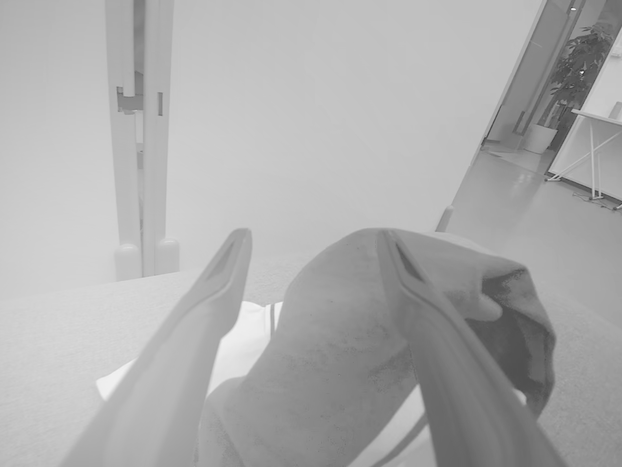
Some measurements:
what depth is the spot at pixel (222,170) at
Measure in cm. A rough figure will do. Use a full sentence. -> The camera sees the spot at pixel (222,170) at a depth of 58cm.
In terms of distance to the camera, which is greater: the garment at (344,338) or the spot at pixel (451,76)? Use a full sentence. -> Between the garment at (344,338) and the spot at pixel (451,76), the one lying at greater depth is the spot at pixel (451,76).
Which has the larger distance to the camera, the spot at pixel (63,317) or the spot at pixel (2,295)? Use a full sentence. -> As for the spot at pixel (63,317) and the spot at pixel (2,295), the farther away is the spot at pixel (2,295).
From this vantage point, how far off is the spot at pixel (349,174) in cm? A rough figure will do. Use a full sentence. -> The z-distance from the camera to the spot at pixel (349,174) is 77cm.
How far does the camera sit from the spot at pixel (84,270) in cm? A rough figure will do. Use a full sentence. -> The picture puts the spot at pixel (84,270) at a depth of 52cm.
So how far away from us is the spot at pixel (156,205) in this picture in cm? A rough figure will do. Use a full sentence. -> The z-distance from the camera to the spot at pixel (156,205) is 54cm.
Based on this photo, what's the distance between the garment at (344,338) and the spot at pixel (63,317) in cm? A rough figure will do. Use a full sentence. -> The real-world distance between the garment at (344,338) and the spot at pixel (63,317) is approximately 25cm.
